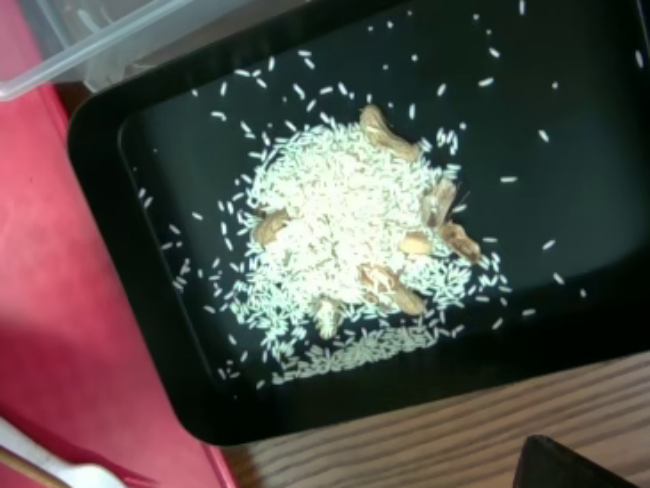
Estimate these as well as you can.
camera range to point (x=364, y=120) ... 28.3 centimeters
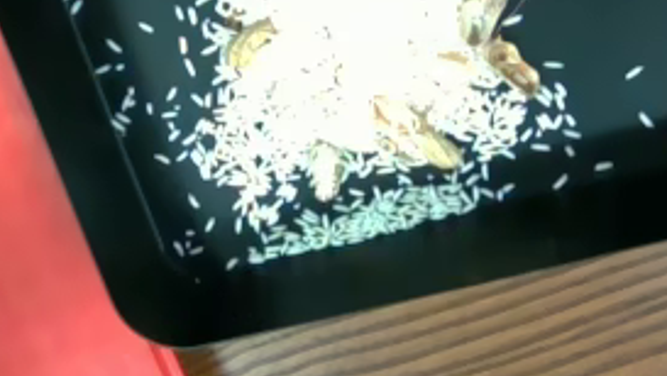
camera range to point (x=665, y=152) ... 29.7 centimeters
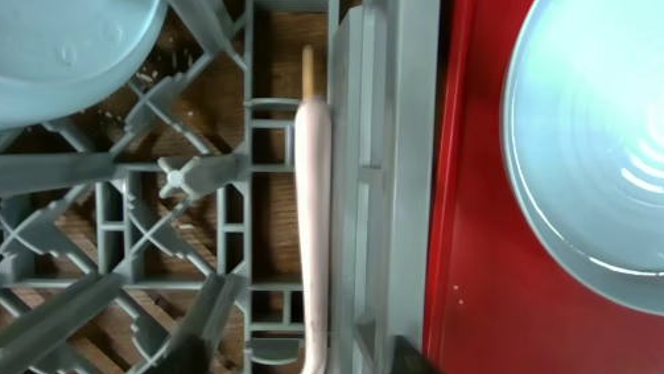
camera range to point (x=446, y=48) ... 19.8 centimeters
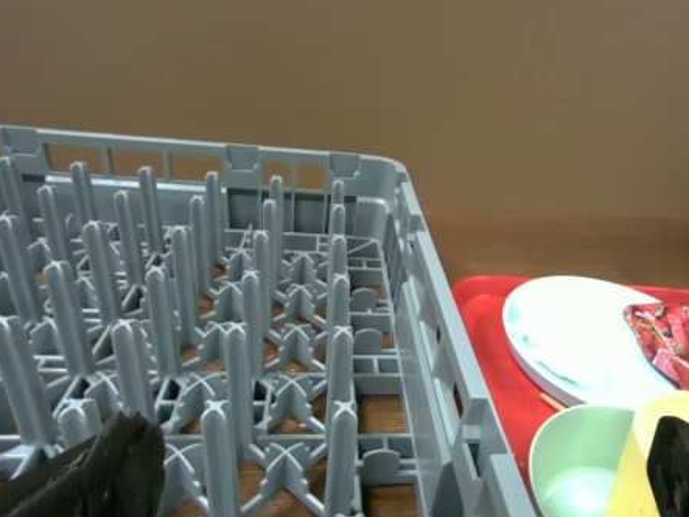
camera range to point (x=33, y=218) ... 49.6 centimeters
